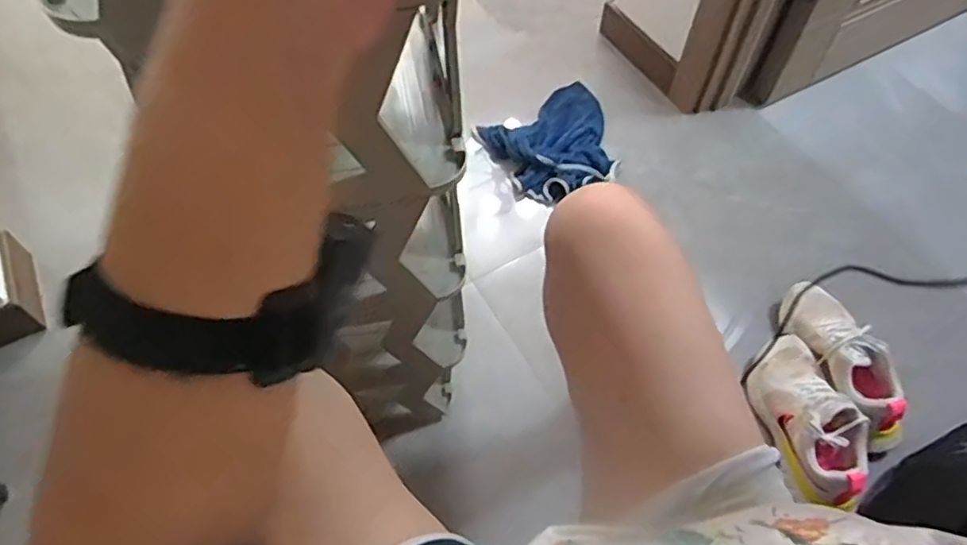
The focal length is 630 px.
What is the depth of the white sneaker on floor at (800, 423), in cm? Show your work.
Edge pixels: (756, 367), (863, 493)
Physical size ≈ 22.6 cm
Apparent size = sqrt((863 - 756)^2 + (493 - 367)^2) = 165 px
Distance from the camera = focal length * physical size / apparent size = 630 * 22.6 / 165 = 86.3 cm
